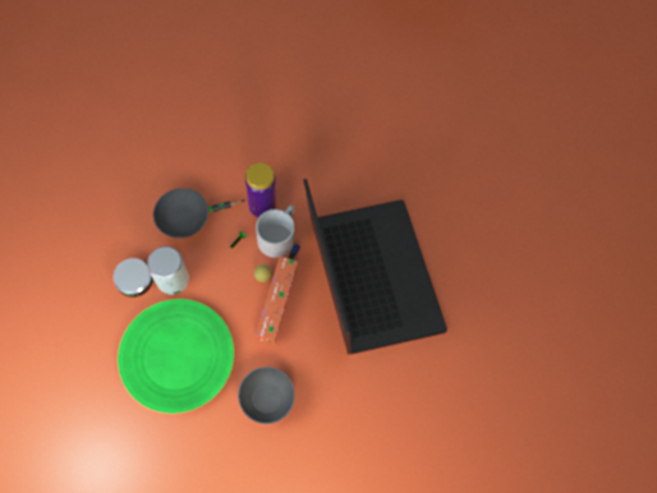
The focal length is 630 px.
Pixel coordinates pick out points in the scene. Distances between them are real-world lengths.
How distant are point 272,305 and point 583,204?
2.516ft

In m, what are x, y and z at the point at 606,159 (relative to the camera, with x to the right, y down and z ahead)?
(0.663, -0.209, 1.586)

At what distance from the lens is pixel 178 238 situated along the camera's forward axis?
1400 mm

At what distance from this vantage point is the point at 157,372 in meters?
1.312

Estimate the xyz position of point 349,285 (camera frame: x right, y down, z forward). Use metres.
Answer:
(0.045, 0.087, 1.406)

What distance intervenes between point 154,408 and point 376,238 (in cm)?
61.0

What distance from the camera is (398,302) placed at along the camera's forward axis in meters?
1.399

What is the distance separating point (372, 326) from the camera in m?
1.373

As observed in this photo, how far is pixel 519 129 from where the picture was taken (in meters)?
1.604

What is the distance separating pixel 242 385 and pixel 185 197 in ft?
1.521

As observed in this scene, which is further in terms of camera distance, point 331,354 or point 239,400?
point 331,354

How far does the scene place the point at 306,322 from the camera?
1.380 metres

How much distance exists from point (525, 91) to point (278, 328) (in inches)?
34.80

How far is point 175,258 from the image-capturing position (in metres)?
1.300

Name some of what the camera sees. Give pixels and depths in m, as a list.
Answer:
- jar [261, 188]: 1.334 m
- laptop [376, 276]: 1.418 m
- can [132, 277]: 1.356 m

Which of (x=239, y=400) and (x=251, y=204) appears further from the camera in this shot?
(x=251, y=204)

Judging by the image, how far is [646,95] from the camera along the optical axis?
5.463ft
